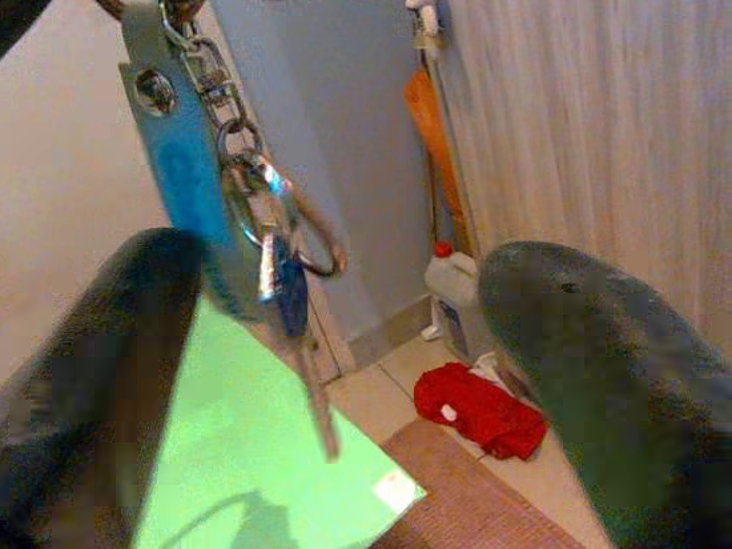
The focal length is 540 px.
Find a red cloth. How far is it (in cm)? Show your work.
Pixel: (479, 409)
Opposite edges: (419, 376), (539, 446)
Apparent size = √((539 - 419)² + (446 - 376)²) = 139 px
True size ≈ 26.6 cm
Depth = focal length × true size / apparent size = 540 × 26.6 / 139 = 103.3 cm
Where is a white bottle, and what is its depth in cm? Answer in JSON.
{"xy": [455, 295], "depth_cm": 106.1}
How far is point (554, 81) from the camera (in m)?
0.591
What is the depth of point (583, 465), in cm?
7.1
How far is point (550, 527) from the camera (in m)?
0.814
